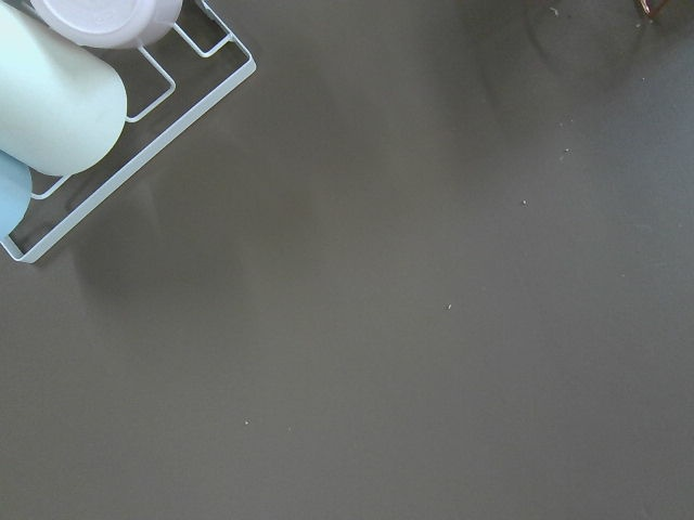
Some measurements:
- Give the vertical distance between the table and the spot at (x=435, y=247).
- 0.0 centimeters
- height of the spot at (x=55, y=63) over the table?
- 13.1 centimeters
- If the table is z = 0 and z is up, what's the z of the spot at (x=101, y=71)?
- 10.3 centimeters
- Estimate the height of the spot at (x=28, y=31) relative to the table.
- 14.5 centimeters
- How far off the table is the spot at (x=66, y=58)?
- 12.7 centimeters
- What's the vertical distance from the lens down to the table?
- 35.8 centimeters
